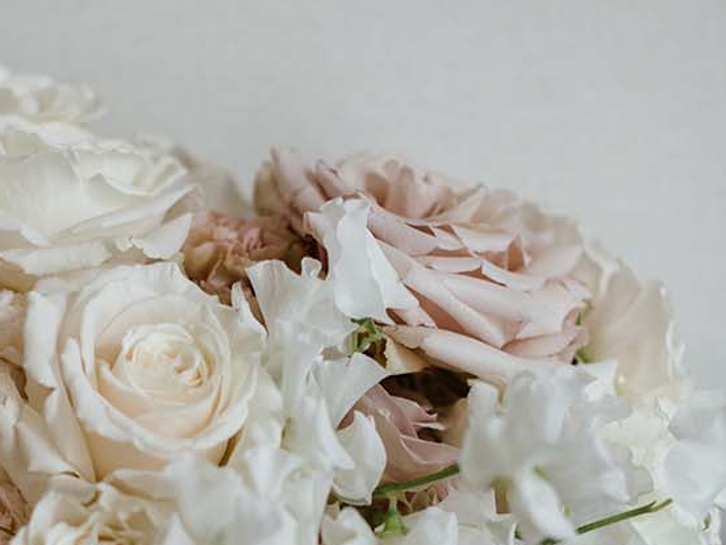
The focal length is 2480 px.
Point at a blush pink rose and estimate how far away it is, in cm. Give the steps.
Position in the image: (450, 258)
Endpoints: (274, 153), (581, 337)
Apparent span = √((581 - 274)² + (337 - 153)²) = 358 px
Actual span ≈ 10.4 cm
Depth = focal length · actual span / apparent span = 2480 · 10.4 / 358 = 72.0 cm
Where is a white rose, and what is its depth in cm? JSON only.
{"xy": [45, 206], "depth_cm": 71.0}
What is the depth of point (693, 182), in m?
0.88
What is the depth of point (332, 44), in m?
0.87
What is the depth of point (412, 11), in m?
0.87
